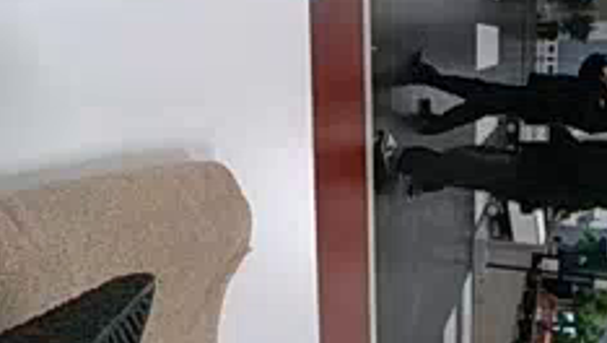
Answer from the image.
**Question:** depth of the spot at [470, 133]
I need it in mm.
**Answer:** 6186 millimetres.

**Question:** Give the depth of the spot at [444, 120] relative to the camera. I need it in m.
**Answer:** 4.566 metres.

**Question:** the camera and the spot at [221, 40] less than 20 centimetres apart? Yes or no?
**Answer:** No.

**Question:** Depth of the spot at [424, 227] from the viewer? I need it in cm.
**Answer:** 456.0 centimetres.

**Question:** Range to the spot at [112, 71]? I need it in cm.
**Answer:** 35.1 centimetres.

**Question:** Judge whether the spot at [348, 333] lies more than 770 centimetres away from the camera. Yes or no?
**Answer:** No.

